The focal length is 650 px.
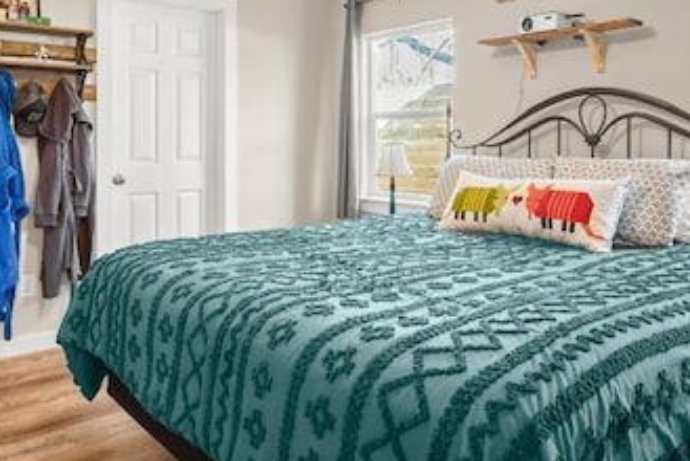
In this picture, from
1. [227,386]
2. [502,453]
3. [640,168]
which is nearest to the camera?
[502,453]

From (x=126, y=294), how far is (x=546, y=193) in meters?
1.64

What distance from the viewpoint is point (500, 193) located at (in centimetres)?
281

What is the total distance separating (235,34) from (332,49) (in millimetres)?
841

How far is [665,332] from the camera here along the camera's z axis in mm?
1495

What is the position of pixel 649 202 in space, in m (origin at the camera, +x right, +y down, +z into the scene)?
(1.21, -0.12, 2.53)

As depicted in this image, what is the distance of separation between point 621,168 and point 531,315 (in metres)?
1.54

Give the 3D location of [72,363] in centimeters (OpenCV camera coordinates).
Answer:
(-106, 50, 266)

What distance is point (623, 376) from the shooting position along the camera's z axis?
51.9 inches

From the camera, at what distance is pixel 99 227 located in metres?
4.03

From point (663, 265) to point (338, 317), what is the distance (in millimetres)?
1192

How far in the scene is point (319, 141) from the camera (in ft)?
16.2

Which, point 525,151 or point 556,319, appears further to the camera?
point 525,151

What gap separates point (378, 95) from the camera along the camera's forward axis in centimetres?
470

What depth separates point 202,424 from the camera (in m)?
1.81

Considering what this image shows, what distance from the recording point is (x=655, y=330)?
1485 millimetres

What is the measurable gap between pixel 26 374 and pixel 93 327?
50.0 inches

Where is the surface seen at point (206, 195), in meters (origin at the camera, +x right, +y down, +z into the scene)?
(-0.95, -0.25, 4.53)

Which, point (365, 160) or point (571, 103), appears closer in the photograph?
point (571, 103)

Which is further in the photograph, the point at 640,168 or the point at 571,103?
the point at 571,103

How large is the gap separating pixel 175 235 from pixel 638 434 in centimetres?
354

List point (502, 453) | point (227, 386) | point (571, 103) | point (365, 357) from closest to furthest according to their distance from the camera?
1. point (502, 453)
2. point (365, 357)
3. point (227, 386)
4. point (571, 103)

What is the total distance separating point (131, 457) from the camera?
255 centimetres
